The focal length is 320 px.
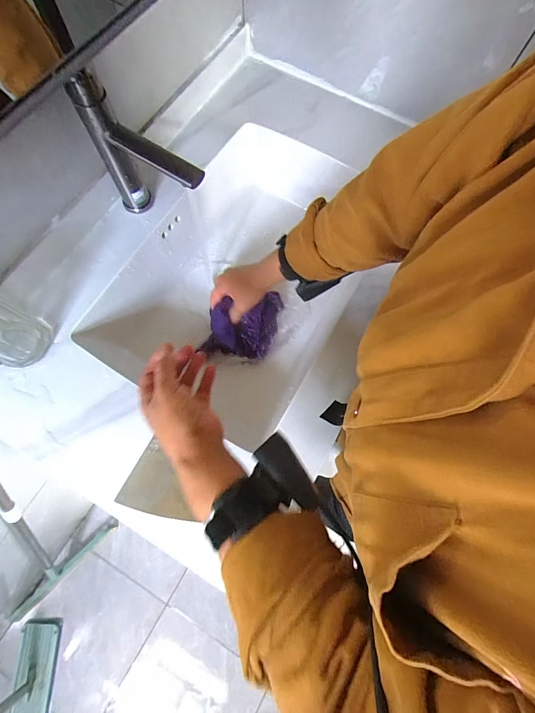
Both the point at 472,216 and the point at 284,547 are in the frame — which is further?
the point at 284,547

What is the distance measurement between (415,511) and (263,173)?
64.4 centimetres

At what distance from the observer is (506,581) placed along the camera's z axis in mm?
122

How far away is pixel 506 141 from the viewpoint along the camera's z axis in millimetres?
190

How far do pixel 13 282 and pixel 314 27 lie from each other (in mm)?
658

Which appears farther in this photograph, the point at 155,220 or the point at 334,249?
the point at 155,220

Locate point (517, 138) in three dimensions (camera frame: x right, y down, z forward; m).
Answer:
(0.144, -0.126, 0.187)

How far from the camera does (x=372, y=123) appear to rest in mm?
611

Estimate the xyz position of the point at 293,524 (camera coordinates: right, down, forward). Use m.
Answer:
(0.020, 0.130, 0.252)

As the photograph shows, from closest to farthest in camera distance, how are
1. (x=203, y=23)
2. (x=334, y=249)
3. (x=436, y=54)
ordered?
(x=334, y=249)
(x=436, y=54)
(x=203, y=23)

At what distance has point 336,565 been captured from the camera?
0.767ft

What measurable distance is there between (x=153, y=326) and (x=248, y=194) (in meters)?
0.323

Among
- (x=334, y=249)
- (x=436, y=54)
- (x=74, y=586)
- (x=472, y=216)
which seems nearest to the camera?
(x=472, y=216)

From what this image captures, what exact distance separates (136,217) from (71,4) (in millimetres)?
668

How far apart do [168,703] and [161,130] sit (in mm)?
1540

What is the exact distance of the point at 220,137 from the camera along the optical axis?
0.603 m

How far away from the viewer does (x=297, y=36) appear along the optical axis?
0.584m

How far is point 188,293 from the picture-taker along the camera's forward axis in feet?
2.099

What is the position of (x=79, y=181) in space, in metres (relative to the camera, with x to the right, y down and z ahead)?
(-0.274, -0.254, 0.472)

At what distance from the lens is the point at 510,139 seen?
18.9cm

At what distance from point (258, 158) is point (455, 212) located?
1.657 feet

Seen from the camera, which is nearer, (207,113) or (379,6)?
(379,6)

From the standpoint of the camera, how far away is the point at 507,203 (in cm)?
17.7
